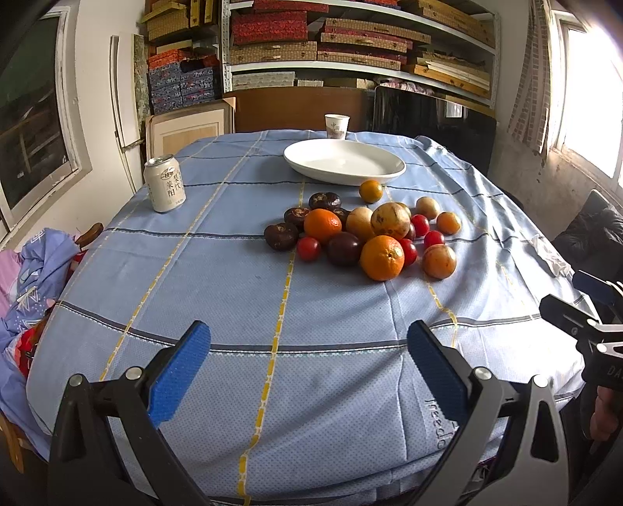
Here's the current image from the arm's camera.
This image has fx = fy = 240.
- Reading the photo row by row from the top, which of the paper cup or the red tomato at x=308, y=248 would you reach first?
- The paper cup
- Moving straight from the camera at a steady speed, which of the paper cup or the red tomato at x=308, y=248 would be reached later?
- The paper cup
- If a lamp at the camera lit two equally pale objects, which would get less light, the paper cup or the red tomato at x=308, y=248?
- The paper cup
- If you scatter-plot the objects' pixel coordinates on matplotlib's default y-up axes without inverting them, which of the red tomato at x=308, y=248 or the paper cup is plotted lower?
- The paper cup
